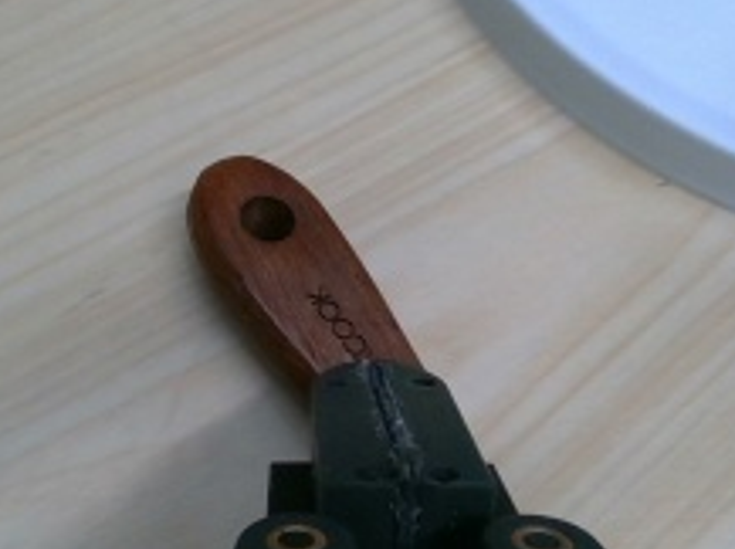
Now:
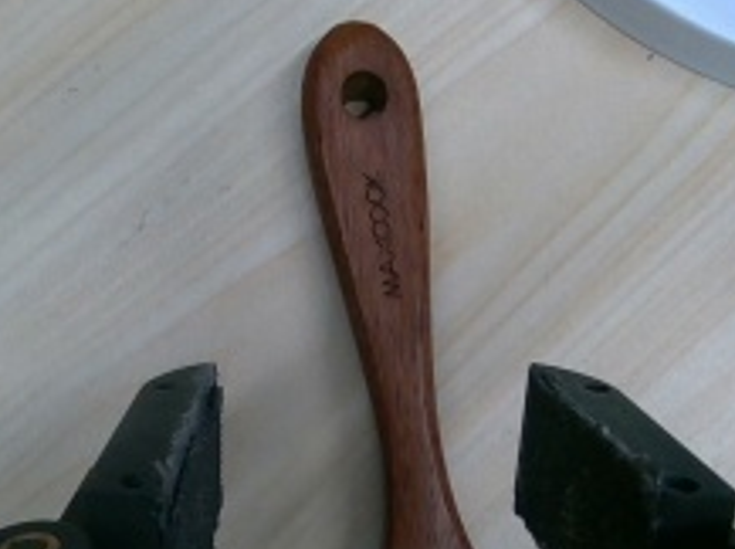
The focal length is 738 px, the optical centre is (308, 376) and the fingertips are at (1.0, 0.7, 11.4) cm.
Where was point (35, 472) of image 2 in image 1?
out of view
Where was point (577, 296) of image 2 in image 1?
[615, 410]
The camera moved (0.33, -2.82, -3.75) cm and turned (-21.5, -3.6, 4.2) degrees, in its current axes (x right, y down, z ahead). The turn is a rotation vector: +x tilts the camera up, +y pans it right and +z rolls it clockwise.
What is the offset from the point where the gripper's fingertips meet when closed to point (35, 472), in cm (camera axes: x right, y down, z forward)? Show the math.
Same point in image 1: out of view, so can't triangulate
Estimated depth ≈ 15.4 cm
Right of the camera = (x - centre x) × depth / focal length = (35 - 308) × 15.4 / 738 = -5.7 cm
Down from the camera = (y - centre y) × depth / focal length = (472 - 376) × 15.4 / 738 = 2.0 cm
Offset = (right, down, depth) - fingertips = (-5.7, 2.0, 15.4) - (1.0, 0.7, 11.4) = (-6.7, 1.3, 4.0) cm
Would the fingertips close on that exact spot? no
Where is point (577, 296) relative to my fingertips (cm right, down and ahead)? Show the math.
Same point in image 1: (615, 410)
Lens distortion: small
With the camera's turn undone = (615, 410) rotated by (21.5, 3.6, -4.2) degrees = (684, 93)
Parallax in y = 93 - 296 = -203 px
Pixels from centre = 93 - 376 = -283 px
Depth = (focal length × move down - pixels from centre × move ahead) / parallax = (738 × (-2.82) - (-283) × (-3.75)) / (-203) = (-2081.16 - 1061.25) / (-203) = -3142.41 / (-203) = 15.5 cm
Right of the camera = (x - centre x) × depth / focal length = (577 - 308) × 15.5 / 738 = 5.6 cm
Down from the camera = (y - centre y) × depth / focal length = (296 - 376) × 15.5 / 738 = -1.7 cm
Offset = (right, down, depth) - fingertips = (5.6, -1.7, 15.5) - (1.0, 0.7, 11.4) = (4.6, -2.4, 4.1) cm
Would the fingertips close on that exact spot? no
